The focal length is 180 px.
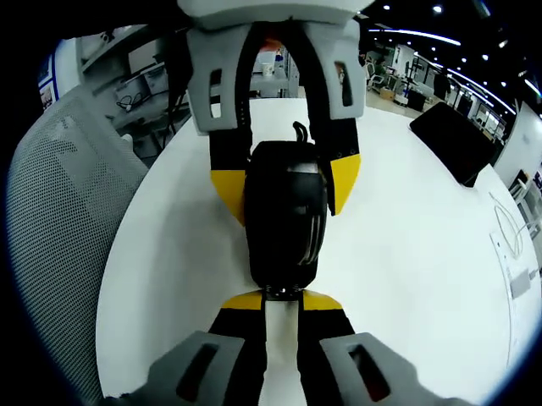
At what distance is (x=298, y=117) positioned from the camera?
0.324 m

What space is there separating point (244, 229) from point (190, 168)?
0.425 feet

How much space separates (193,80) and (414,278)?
0.757ft

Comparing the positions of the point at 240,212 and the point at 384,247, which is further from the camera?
the point at 384,247

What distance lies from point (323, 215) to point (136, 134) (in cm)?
179.2

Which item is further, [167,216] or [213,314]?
[167,216]

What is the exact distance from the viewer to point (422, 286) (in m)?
0.121

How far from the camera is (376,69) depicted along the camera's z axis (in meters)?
3.052

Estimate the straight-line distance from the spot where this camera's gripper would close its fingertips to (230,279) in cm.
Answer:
4.3

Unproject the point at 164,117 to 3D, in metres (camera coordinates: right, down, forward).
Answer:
(-0.932, -0.743, 1.118)

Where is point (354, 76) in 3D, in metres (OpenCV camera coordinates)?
(0.040, -0.069, 0.070)

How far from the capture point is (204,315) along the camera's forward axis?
0.369ft

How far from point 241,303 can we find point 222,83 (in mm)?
117

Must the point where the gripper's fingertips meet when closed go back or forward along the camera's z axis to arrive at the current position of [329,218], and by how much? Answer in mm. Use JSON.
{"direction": "forward", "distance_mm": 47}

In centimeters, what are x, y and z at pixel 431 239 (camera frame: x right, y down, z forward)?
(18.1, 3.8, 15.3)

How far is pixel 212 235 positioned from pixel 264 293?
81mm

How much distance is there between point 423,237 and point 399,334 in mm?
115

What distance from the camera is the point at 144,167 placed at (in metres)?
0.227

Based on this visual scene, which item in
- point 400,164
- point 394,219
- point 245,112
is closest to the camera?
point 245,112

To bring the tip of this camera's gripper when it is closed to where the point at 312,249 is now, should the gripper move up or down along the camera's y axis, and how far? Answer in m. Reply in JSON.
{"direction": "up", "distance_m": 0.040}

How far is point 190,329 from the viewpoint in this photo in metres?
0.103

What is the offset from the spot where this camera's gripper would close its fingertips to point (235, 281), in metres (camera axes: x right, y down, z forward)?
(-0.038, -0.003, 0.007)

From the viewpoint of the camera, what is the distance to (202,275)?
13.4 centimetres

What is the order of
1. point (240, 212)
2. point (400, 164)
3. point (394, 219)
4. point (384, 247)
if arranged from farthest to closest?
point (400, 164) > point (394, 219) > point (384, 247) > point (240, 212)

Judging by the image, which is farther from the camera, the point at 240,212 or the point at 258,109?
the point at 258,109

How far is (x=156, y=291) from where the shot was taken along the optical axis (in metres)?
0.119

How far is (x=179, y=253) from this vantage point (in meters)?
0.145
